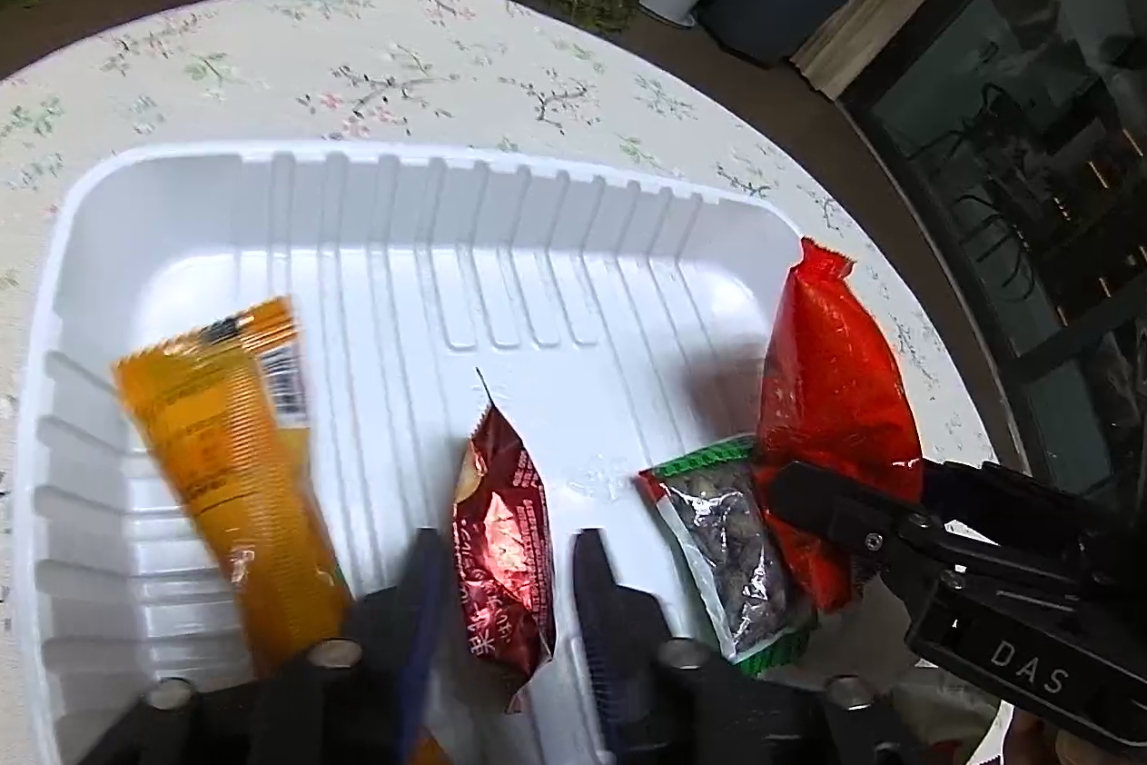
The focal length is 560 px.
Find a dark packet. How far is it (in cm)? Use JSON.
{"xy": [501, 521], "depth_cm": 12.0}
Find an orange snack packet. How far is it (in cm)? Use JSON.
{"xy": [213, 399], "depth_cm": 9.4}
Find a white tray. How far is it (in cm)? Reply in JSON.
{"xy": [612, 304], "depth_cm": 20.0}
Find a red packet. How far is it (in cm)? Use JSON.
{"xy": [834, 402], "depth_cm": 15.1}
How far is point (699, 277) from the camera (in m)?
0.226
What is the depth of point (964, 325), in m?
1.562
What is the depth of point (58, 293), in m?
0.103
